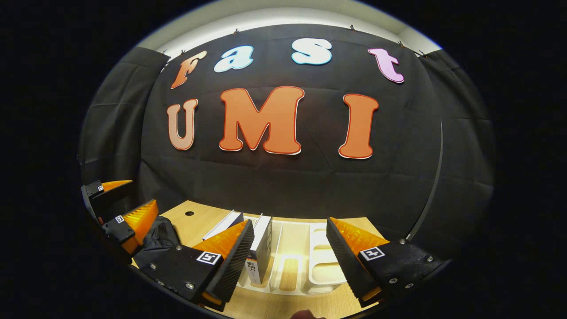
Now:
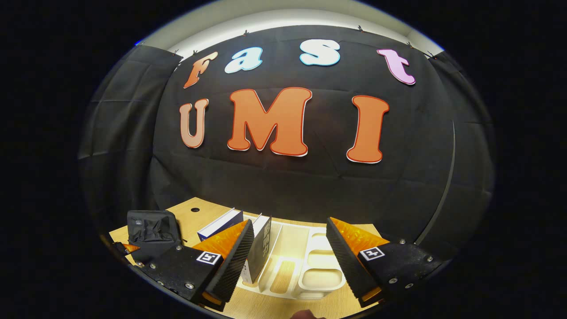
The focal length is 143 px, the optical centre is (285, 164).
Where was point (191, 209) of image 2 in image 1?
[185, 213]
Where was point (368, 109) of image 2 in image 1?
[358, 107]
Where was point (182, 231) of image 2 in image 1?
[180, 236]
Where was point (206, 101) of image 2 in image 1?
[195, 101]
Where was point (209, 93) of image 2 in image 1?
[198, 93]
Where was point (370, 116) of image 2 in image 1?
[360, 113]
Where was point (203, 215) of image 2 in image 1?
[198, 218]
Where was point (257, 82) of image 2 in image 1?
[248, 81]
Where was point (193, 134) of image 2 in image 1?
[182, 136]
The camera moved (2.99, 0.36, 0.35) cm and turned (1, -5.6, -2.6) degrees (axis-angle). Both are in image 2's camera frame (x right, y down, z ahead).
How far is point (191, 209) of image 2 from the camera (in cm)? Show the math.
Match in image 1: (185, 213)
Lens distortion: too large to triangulate
Depth ≈ 65.7 cm
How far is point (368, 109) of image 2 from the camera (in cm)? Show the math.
Match in image 1: (358, 107)
Lens distortion: too large to triangulate
Depth ≈ 41.7 cm
